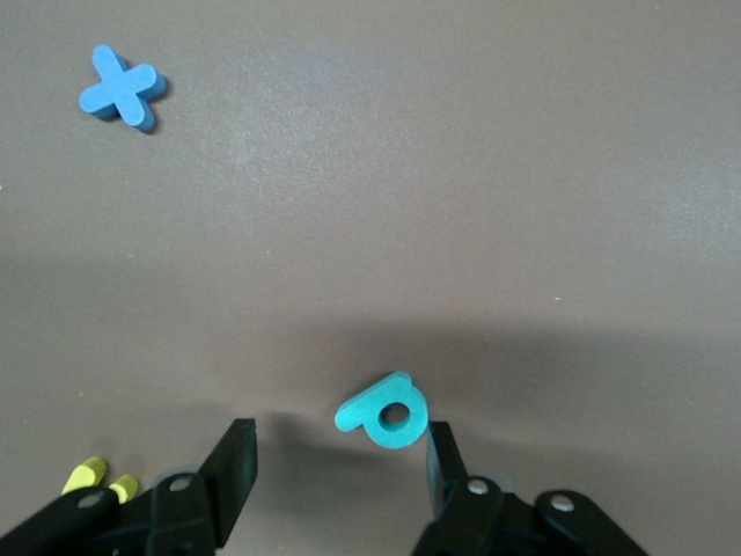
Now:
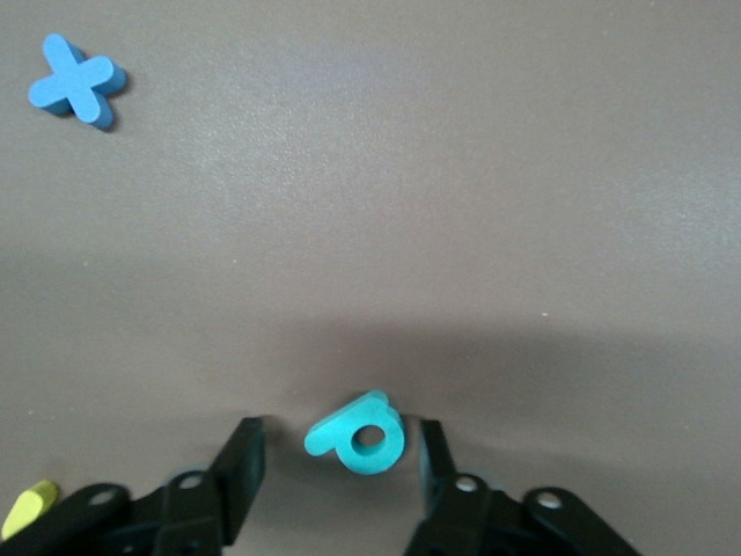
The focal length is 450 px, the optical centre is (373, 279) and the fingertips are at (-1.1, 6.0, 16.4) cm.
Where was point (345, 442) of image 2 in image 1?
[372, 418]
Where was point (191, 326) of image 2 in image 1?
[228, 313]
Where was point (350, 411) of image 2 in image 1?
[377, 390]
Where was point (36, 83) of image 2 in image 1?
[86, 91]
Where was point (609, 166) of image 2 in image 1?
[617, 159]
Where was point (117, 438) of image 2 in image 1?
[160, 417]
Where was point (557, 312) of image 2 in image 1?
[568, 296]
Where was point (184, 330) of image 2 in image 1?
[221, 317]
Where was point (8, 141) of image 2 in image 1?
[58, 144]
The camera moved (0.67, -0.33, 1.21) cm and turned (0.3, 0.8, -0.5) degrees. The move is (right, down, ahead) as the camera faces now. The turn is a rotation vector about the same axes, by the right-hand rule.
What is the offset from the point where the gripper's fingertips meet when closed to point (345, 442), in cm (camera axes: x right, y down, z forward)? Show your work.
In image 1: (372, 418)
Lens distortion: small
With the camera's turn undone = (372, 418) rotated by (-0.3, -0.8, 0.5) degrees = (364, 421)
Shift in y = 421 - 442 = -21 px
Pixels from centre = 421 - 279 = 142 px
Depth = (focal length × move down - pixels from centre × move ahead) / shift = (450 × (-0.33) - 142 × 1.21) / (-21) = (-148.5 - 171.82) / (-21) = -320.32 / (-21) = 15.3 cm
Right of the camera = (x - centre x) × depth / focal length = (345 - 373) × 15.3 / 450 = -1.0 cm
Down from the camera = (y - centre y) × depth / focal length = (442 - 279) × 15.3 / 450 = 5.5 cm
Offset = (right, down, depth) - fingertips = (-1.0, 5.5, 15.3) - (-1.1, 6.0, 16.4) = (0.1, -0.5, -1.1) cm
Between the fingers? yes
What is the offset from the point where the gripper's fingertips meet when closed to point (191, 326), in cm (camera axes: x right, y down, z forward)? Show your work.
In image 1: (228, 313)
Lens distortion: small
With the camera's turn undone = (228, 313) rotated by (-0.3, -0.8, 0.5) degrees = (221, 314)
Shift in x = 221 - 191 = 30 px
Pixels from centre = 221 - 373 = -152 px
Depth = (focal length × move right - pixels from centre × move ahead) / shift = (450 × 0.67 - (-152) × 1.21) / 30 = (301.5 - (-183.92)) / 30 = 485.42 / 30 = 16.2 cm
Right of the camera = (x - centre x) × depth / focal length = (191 - 373) × 16.2 / 450 = -6.6 cm
Down from the camera = (y - centre y) × depth / focal length = (326 - 279) × 16.2 / 450 = 1.7 cm
Offset = (right, down, depth) - fingertips = (-6.6, 1.7, 16.2) - (-1.1, 6.0, 16.4) = (-5.5, -4.3, -0.2) cm
Between the fingers? no
